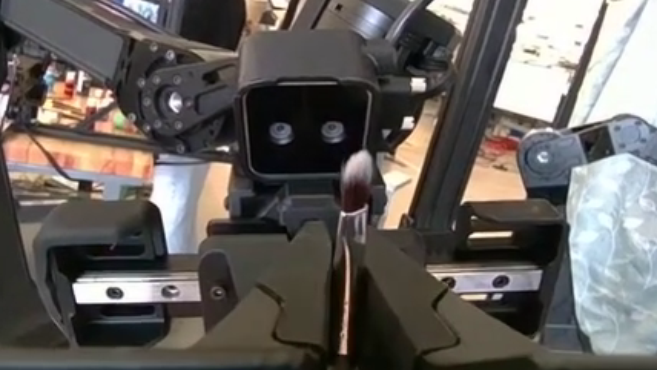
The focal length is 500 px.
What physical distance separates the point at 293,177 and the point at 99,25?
7.26 inches

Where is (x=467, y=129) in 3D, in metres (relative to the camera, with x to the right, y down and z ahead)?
(0.122, -0.049, 0.449)

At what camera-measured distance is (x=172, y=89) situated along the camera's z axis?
0.26 m

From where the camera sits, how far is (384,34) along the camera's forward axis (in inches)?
8.91

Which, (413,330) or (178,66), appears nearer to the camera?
(413,330)

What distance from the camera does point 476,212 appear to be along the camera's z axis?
18.8cm

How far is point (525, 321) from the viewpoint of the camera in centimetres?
20.1

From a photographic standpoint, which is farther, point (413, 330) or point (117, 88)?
point (117, 88)

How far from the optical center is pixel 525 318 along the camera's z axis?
0.657 feet

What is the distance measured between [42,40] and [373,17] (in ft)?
0.72

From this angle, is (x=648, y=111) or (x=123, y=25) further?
(x=648, y=111)

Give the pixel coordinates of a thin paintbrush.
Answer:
[346, 221]

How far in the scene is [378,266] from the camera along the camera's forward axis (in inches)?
3.31

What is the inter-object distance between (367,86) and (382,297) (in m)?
0.11

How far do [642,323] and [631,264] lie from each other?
21.4 centimetres

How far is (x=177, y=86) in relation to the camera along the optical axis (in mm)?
255

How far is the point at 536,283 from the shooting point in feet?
0.64

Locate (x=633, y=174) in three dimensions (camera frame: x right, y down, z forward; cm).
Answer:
(112.1, -4.2, 191.1)
